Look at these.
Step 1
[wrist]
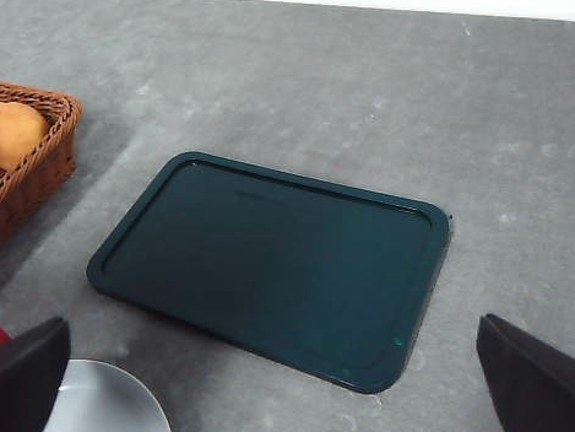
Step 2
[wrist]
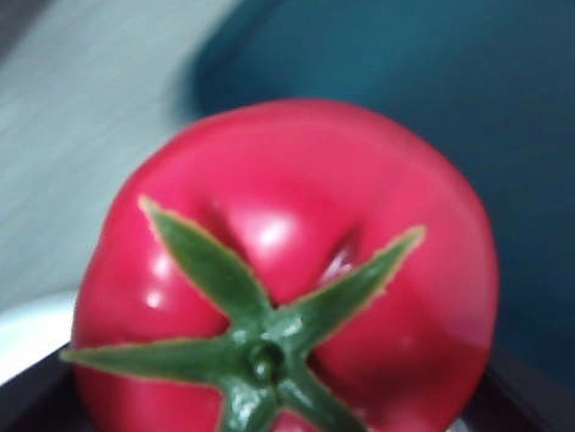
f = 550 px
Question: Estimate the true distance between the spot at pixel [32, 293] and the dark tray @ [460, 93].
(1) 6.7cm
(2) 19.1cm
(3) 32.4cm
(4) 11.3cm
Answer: 2

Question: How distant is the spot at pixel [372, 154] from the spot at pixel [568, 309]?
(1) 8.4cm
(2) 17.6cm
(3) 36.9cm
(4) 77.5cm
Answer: 2

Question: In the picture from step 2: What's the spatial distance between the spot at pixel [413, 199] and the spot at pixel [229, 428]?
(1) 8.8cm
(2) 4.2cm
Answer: 2

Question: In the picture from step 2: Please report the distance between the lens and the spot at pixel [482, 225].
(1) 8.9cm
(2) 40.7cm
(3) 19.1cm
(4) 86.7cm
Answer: 1

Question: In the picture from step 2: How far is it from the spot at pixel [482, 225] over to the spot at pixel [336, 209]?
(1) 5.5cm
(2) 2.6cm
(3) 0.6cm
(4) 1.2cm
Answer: 2

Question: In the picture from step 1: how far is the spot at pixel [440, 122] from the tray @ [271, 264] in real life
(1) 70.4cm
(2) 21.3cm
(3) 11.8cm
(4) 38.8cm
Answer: 2

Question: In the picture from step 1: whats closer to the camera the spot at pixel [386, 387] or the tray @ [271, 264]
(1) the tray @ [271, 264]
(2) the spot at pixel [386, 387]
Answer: 2

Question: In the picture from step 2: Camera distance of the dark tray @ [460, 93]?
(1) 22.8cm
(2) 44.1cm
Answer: 1

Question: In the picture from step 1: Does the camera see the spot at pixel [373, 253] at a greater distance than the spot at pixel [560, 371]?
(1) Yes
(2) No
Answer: 1

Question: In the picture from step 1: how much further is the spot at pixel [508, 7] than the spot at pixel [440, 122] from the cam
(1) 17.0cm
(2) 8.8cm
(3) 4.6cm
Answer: 2

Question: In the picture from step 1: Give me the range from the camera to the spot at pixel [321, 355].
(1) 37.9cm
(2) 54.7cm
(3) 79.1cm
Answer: 1

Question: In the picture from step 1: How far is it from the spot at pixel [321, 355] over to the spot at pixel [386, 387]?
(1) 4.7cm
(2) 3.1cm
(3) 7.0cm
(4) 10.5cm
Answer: 1

